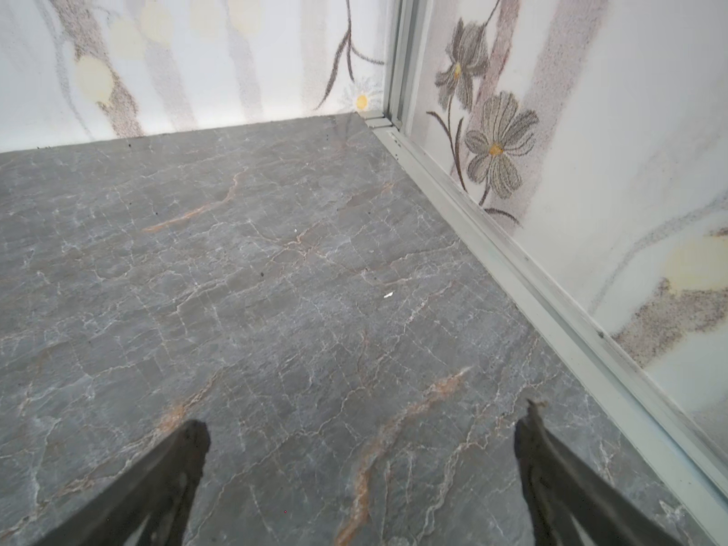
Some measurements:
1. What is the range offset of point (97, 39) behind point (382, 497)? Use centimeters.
16.6 cm
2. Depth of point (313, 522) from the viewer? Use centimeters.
15.4 cm
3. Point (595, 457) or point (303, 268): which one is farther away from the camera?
Point (303, 268)
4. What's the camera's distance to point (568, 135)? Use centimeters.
27.5 cm
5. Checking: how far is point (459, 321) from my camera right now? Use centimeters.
23.4 cm
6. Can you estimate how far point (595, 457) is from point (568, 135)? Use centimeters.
23.6 cm
